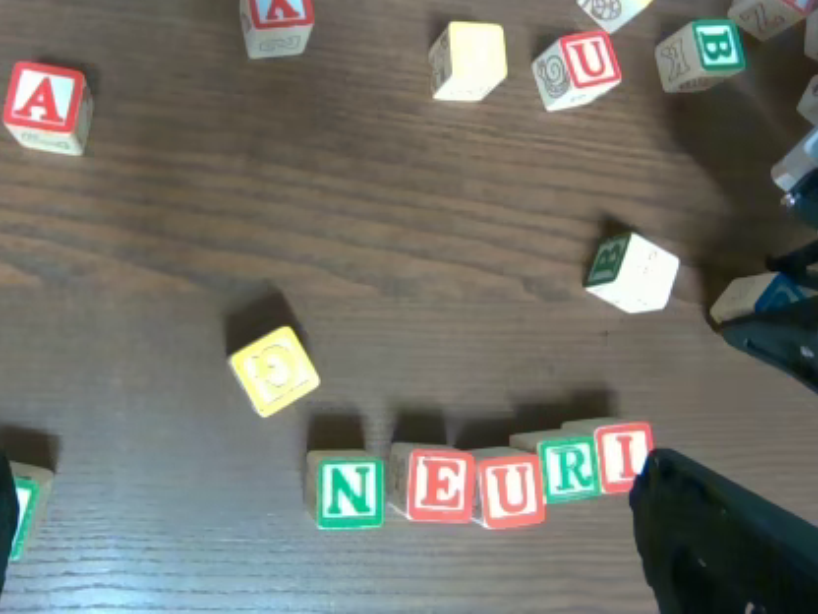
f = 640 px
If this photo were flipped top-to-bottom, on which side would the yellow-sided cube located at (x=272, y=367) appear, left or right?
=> left
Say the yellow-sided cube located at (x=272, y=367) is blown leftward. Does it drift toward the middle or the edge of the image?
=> the edge
